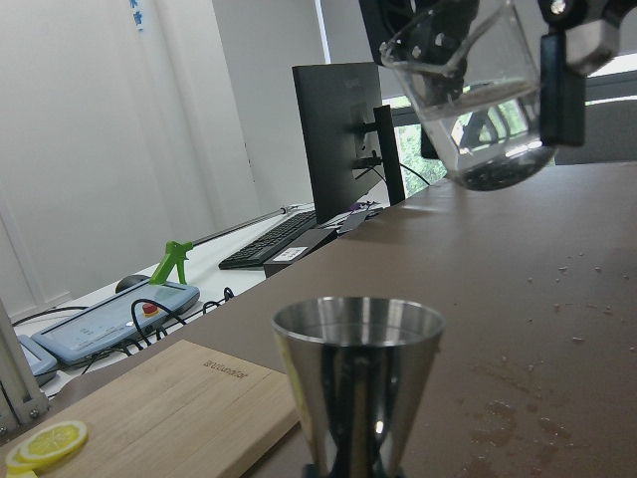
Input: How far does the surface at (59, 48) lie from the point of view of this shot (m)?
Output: approximately 2.339 m
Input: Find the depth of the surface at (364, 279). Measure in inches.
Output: approximately 28.5 in
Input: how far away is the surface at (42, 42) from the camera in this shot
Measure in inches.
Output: approximately 89.7 in
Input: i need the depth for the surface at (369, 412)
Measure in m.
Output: approximately 0.111 m
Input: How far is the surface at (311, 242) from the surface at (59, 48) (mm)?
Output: approximately 2052 mm
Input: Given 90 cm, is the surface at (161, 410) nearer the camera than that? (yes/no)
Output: yes
